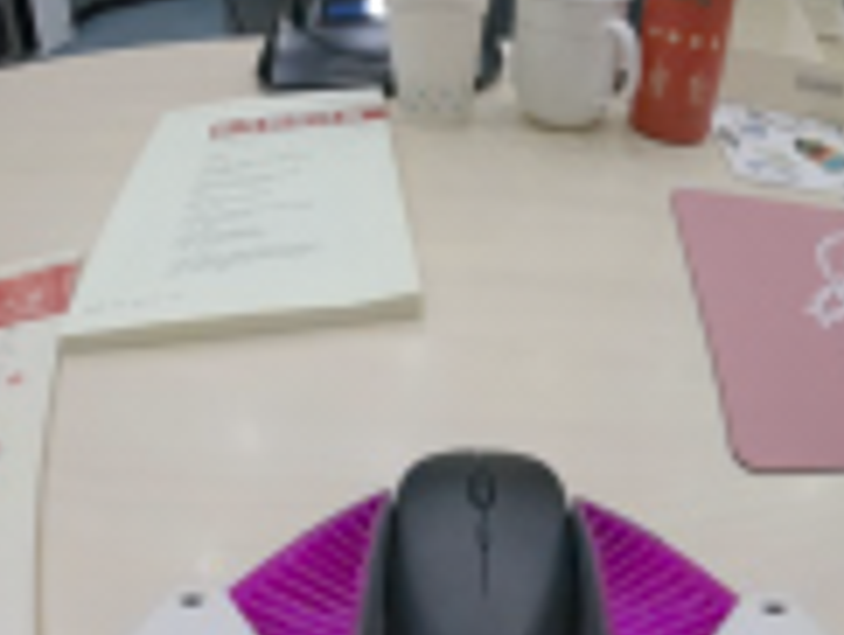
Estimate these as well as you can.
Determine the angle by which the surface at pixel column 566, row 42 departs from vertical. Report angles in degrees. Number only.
3

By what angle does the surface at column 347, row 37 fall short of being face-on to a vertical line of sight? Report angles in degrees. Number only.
21

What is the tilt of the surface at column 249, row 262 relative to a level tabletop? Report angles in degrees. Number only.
1

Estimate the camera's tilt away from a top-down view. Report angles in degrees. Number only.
47

